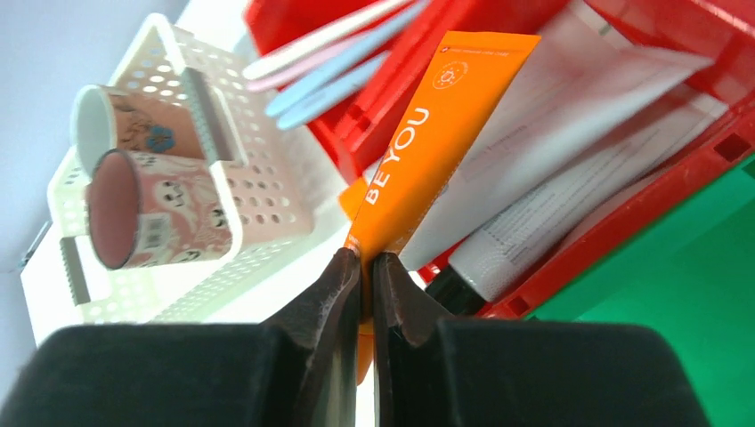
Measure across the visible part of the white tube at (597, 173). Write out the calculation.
True span: about 13.7 cm
Endpoints: (466, 280), (697, 93)
Apparent span = sqrt((697 - 466)^2 + (280 - 93)^2) = 297 px
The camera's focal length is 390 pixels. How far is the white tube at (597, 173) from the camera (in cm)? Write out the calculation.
Distance = focal length * true span / apparent span = 390 * 13.7 / 297 = 18.0 cm
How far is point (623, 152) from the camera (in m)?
0.180
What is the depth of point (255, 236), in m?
0.268
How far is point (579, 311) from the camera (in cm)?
14.8
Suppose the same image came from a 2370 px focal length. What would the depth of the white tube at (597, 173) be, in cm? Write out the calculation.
Distance = focal length * true span / apparent span = 2370 * 13.7 / 297 = 109.3 cm
